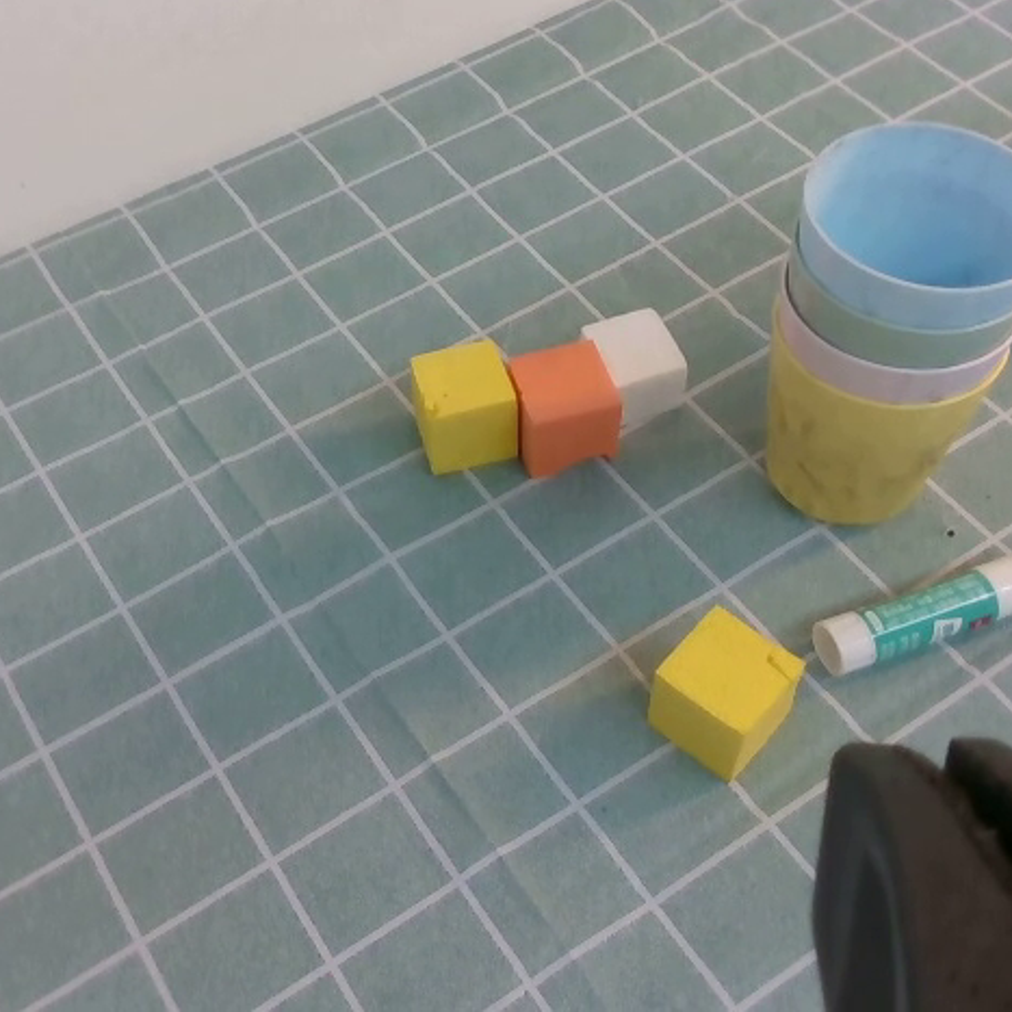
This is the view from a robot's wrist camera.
For a 0.084 meters opening, is the orange block at pixel column 573, row 406 narrow enough? Answer yes or no. yes
Depth reading at the blue cup at pixel column 928, row 222? around 0.438 meters
Tell me which of the orange block at pixel column 573, row 406 and the green cup at pixel column 876, row 341 sits nearer to the lens. the green cup
